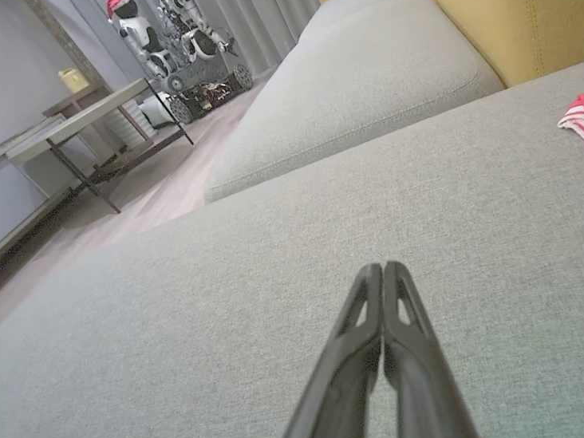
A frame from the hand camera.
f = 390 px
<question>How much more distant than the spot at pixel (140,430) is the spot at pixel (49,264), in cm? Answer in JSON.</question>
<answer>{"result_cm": 187.8}</answer>
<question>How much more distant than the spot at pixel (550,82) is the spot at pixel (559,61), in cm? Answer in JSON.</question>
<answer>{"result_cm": 10.5}</answer>
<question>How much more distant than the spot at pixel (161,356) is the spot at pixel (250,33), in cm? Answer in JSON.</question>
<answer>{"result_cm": 338.7}</answer>
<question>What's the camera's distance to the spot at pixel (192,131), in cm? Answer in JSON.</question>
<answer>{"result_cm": 312.5}</answer>
